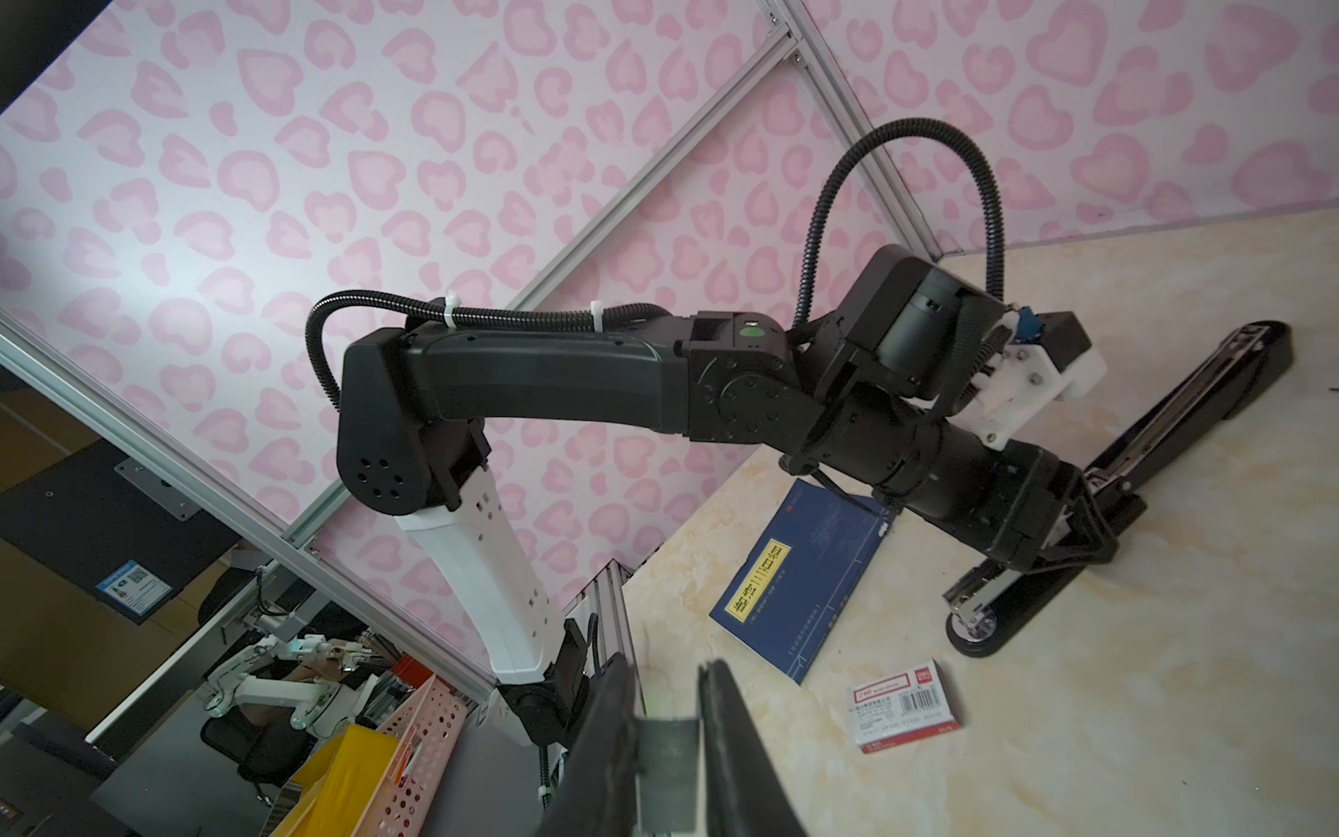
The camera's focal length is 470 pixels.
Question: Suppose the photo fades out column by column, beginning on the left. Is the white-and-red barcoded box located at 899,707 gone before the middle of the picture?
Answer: no

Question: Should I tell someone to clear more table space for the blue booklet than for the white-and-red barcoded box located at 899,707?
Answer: yes

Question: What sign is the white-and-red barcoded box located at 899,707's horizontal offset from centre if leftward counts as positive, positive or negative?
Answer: negative

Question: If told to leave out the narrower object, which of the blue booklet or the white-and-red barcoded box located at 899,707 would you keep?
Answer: the blue booklet

